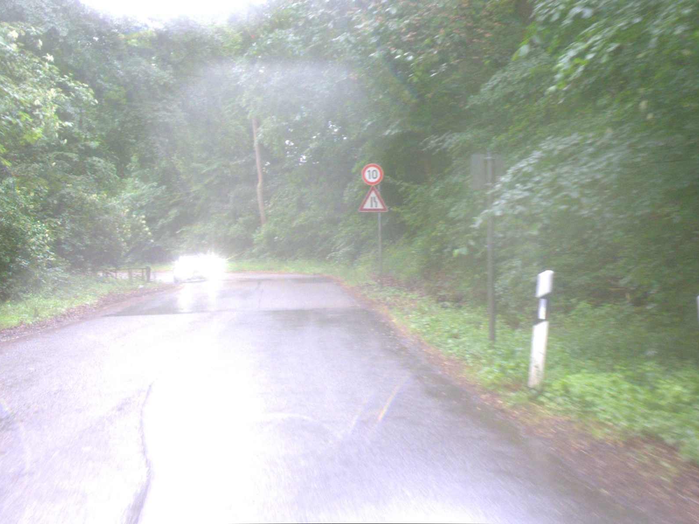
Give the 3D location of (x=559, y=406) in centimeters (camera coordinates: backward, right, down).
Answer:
(-1296, 182, 125)

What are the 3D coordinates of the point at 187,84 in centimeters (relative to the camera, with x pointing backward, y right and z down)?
(-6650, -720, -786)

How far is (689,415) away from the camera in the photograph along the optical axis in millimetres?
13031

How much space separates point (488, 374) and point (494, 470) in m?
6.19

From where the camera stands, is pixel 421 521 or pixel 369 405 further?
pixel 369 405

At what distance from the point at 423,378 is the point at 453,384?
2.14 ft

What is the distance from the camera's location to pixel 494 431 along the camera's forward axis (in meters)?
12.0

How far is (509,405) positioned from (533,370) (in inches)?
47.4

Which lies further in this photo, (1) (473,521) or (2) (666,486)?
(2) (666,486)

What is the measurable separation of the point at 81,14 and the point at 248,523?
1378 inches

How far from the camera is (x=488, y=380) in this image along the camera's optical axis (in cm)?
1565

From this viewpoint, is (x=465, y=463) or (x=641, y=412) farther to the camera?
(x=641, y=412)

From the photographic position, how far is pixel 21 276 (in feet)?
128

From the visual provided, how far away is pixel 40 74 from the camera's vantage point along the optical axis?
113ft

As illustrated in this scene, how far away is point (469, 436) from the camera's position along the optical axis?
451 inches

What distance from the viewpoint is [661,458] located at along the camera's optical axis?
33.6 feet

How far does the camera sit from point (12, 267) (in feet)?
128

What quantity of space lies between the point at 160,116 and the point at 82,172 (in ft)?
28.1

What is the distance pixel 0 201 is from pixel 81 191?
1731cm

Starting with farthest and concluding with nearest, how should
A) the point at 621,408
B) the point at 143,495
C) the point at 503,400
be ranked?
the point at 503,400 → the point at 621,408 → the point at 143,495

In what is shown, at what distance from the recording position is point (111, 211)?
55349 millimetres

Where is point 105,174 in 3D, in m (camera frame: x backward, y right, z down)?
(-66.59, -10.87, -3.89)

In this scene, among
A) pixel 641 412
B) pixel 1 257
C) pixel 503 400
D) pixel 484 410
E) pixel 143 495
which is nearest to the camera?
pixel 143 495
